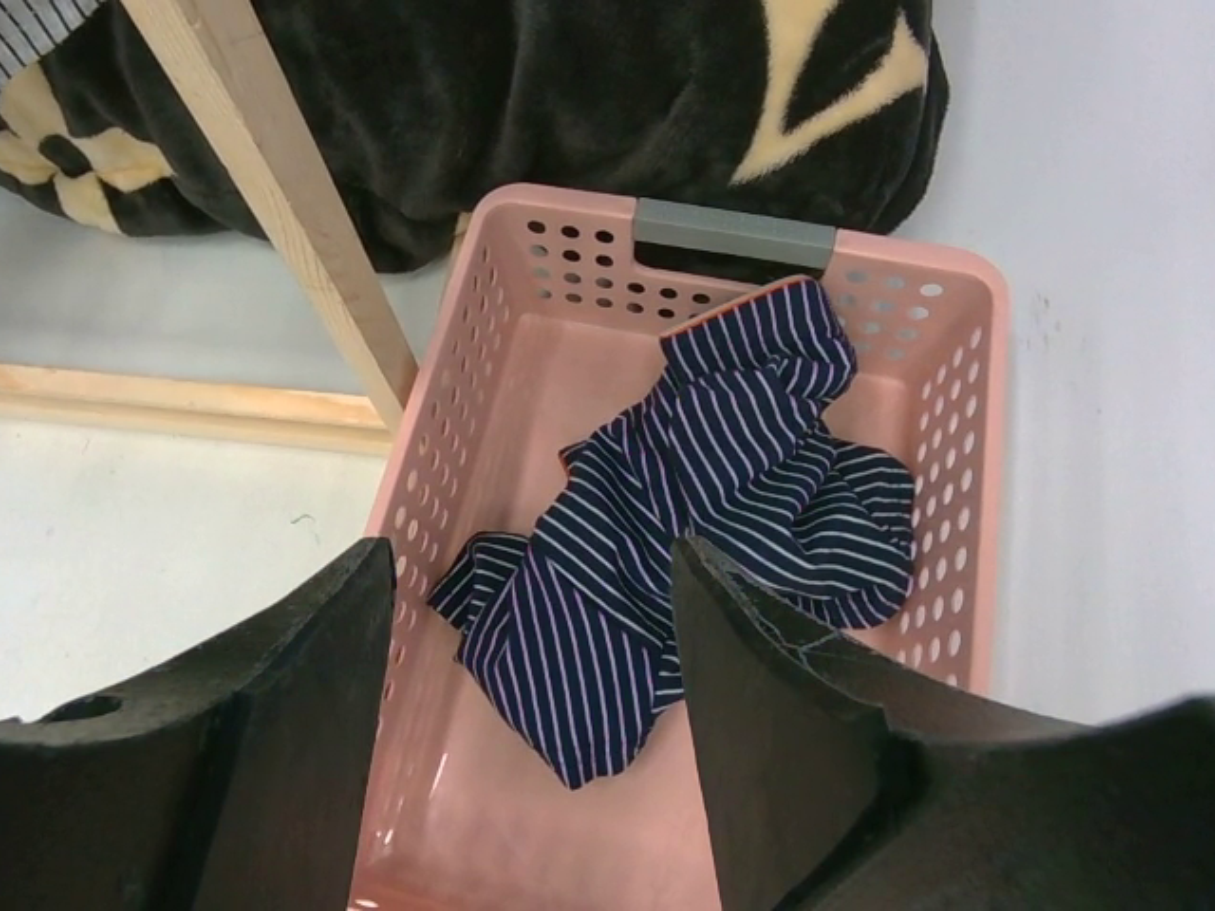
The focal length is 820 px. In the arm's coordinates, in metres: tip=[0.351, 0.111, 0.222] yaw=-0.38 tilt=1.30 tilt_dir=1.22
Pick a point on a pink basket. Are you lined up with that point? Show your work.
Pink basket: at (483, 836)
Where the gripper would land if it went straight down: (569, 686)
Error right in the picture ≈ -0.037 m
Error up in the picture ≈ -0.053 m
Picture right, in the arm's axes = (cos(yaw), sin(yaw)) = (cos(-0.38), sin(-0.38)) = (0.929, -0.371)
Picture up, in the arm's axes = (-sin(yaw), cos(yaw)) = (0.371, 0.929)
Move = error right × picture right + error up × picture up = -0.037 × (0.929, -0.371) + (-0.053) × (0.371, 0.929) = (-0.054, -0.036) m
New position = tip + move = (0.351, 0.111) + (-0.054, -0.036) = (0.297, 0.075) m
Distance to move = √((-0.054)² + (-0.036)²) = 0.065 m
Lined up (within 0.02 m)? 0.065 ≥ 0.02, so no
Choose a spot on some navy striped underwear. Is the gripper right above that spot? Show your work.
Navy striped underwear: at (716, 464)
Where the gripper would land if it went straight down: (569, 686)
Error right in the picture ≈ 0.056 m
Error up in the picture ≈ 0.074 m
Picture right, in the arm's axes = (cos(yaw), sin(yaw)) = (cos(-0.38), sin(-0.38)) = (0.929, -0.371)
Picture up, in the arm's axes = (-sin(yaw), cos(yaw)) = (0.371, 0.929)
Move = error right × picture right + error up × picture up = 0.056 × (0.929, -0.371) + 0.074 × (0.371, 0.929) = (0.079, 0.048) m
New position = tip + move = (0.351, 0.111) + (0.079, 0.048) = (0.430, 0.159) m
Distance to move = √(0.079² + 0.048²) = 0.092 m
Lined up (within 0.02 m)? 0.092 ≥ 0.02, so no
